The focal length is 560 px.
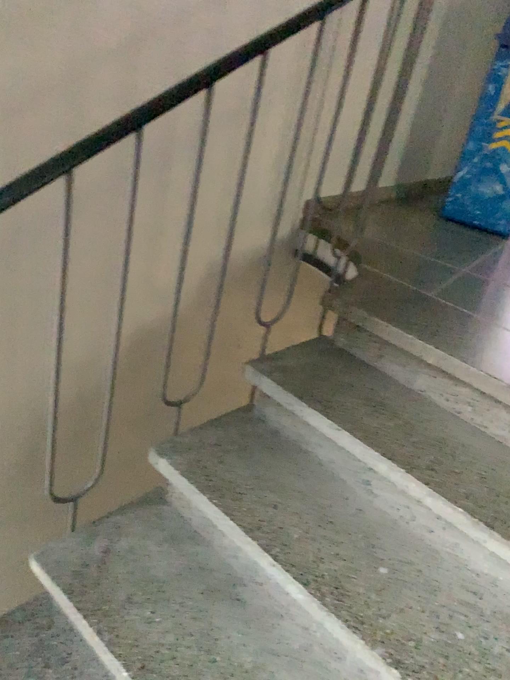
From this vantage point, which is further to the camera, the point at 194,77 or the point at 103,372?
the point at 103,372

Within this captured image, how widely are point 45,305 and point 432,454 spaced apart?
105cm

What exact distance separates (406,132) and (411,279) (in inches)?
51.1

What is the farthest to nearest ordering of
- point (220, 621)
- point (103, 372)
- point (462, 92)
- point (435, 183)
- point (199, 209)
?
point (435, 183) → point (462, 92) → point (199, 209) → point (103, 372) → point (220, 621)

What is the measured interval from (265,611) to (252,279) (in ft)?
4.31

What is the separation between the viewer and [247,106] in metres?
1.85

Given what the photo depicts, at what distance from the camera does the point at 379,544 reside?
4.21 ft

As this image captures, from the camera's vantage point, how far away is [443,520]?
128 centimetres

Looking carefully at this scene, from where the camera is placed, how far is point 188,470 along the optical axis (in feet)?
4.58

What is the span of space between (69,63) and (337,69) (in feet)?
4.09

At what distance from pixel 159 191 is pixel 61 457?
891 millimetres

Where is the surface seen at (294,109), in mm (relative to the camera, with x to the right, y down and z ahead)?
(148, -814, 2055)

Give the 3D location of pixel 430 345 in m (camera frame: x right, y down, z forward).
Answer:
(0.47, 0.03, 1.52)

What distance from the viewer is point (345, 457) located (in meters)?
1.44

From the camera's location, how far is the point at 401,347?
158 cm

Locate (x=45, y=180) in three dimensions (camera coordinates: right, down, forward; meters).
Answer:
(-0.46, -0.33, 1.23)

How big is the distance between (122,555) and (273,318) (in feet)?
4.53

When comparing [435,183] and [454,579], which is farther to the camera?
[435,183]

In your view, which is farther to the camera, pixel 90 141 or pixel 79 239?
pixel 79 239

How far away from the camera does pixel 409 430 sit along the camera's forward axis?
4.68 feet

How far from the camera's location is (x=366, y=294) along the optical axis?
1776mm

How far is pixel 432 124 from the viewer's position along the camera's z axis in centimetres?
340

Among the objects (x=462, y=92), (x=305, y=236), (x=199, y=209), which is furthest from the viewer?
(x=462, y=92)
